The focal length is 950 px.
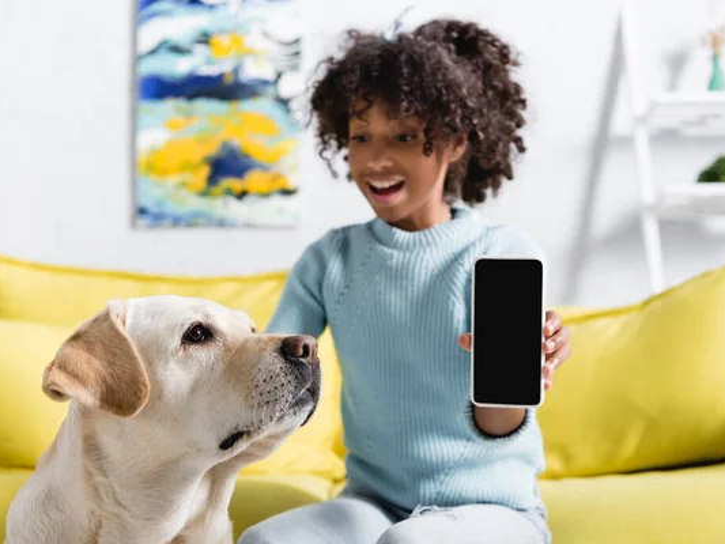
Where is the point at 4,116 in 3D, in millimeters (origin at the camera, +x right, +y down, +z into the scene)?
(-966, -421, 2577)

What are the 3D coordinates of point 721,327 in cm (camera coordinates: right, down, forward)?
(63, 10, 168)

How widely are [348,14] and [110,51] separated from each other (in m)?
0.64

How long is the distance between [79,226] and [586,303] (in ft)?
4.44

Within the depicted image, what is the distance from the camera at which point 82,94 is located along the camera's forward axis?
2.55 m

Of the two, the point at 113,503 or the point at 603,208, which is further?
the point at 603,208

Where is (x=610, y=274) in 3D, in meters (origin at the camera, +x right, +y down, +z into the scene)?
(0.63, 0.01, 2.44)

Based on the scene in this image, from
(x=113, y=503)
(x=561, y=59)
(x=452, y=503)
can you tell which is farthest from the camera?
(x=561, y=59)

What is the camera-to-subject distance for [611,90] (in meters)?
2.42

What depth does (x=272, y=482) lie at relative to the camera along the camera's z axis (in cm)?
163

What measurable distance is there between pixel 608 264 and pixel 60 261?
144 cm

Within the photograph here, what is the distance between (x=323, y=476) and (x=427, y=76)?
78cm

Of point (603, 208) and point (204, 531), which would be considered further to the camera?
point (603, 208)

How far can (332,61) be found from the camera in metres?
1.61

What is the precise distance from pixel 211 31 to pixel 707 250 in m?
1.39

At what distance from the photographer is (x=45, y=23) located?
8.38 feet

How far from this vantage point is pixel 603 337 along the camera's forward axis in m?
1.78

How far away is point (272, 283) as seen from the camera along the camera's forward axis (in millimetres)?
1968

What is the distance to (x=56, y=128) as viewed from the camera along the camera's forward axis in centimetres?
257

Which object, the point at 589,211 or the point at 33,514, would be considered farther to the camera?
the point at 589,211

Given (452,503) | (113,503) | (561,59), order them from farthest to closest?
1. (561,59)
2. (452,503)
3. (113,503)

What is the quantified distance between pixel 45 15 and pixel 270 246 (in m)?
0.87

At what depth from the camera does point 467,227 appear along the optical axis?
1.48 metres
